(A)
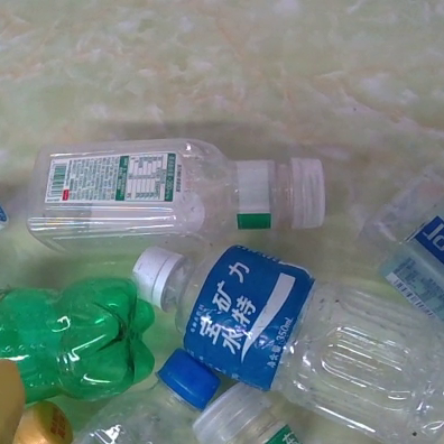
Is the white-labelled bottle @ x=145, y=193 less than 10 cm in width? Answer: Yep.
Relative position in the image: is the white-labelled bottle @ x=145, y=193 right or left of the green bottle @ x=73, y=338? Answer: Right.
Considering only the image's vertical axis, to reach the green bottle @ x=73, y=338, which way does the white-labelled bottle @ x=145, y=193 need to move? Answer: Down.
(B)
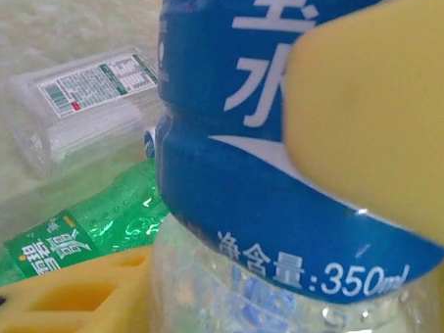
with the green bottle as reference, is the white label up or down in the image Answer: Up.
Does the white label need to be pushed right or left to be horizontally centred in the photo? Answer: Right.
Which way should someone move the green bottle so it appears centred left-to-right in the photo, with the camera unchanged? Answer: Right.
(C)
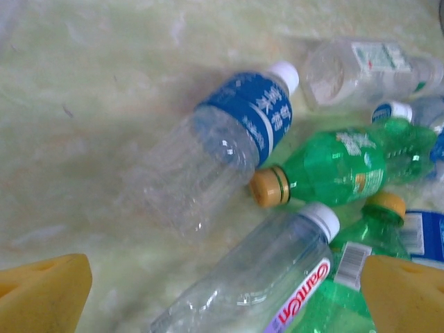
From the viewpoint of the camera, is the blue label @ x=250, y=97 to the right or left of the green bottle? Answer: Left.
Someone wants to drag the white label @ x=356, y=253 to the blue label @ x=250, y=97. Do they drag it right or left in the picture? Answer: Left.
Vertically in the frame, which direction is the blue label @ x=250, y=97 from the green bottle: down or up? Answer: Up.
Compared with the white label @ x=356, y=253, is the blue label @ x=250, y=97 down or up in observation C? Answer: Up.
